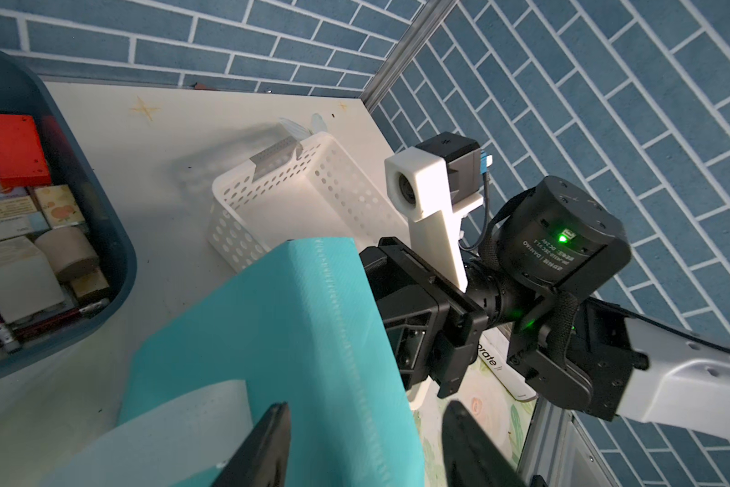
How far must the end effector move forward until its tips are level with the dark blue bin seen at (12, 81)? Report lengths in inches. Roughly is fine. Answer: About 9 inches.
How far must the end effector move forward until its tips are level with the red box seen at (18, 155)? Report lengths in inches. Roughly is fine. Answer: About 8 inches.
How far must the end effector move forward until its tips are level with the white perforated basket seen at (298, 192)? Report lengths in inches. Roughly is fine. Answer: About 15 inches.
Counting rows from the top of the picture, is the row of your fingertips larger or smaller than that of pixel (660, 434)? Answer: The row number is smaller for the fingertips.
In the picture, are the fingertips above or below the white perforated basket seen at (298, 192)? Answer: The fingertips appear below the white perforated basket seen at (298, 192) in the picture.
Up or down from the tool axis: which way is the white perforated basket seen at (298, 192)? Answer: Down.
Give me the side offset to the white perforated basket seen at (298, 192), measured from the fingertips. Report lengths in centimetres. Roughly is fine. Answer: Left by 10 centimetres.
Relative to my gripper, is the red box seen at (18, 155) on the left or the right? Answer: Left.
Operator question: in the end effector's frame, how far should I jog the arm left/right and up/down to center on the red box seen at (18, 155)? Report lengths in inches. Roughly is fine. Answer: Left by 11 inches, up by 1 inch.
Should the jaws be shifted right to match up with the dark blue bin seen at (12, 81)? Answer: No.
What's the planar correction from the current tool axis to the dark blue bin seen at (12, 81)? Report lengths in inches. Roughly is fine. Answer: Left by 12 inches, up by 3 inches.
